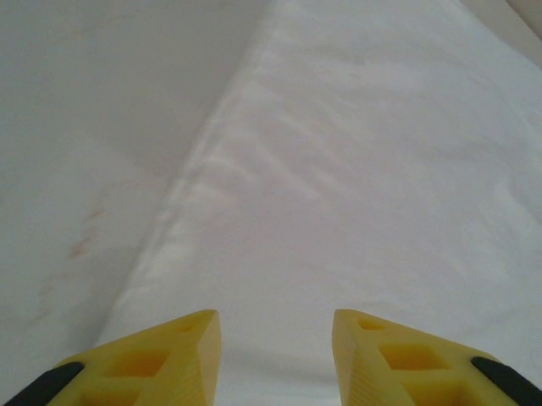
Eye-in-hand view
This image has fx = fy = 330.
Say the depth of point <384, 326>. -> 3.1 inches from the camera.
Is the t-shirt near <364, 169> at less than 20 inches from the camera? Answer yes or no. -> yes
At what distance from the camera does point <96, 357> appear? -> Looks like 2.6 inches.
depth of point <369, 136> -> That's 11.4 inches.
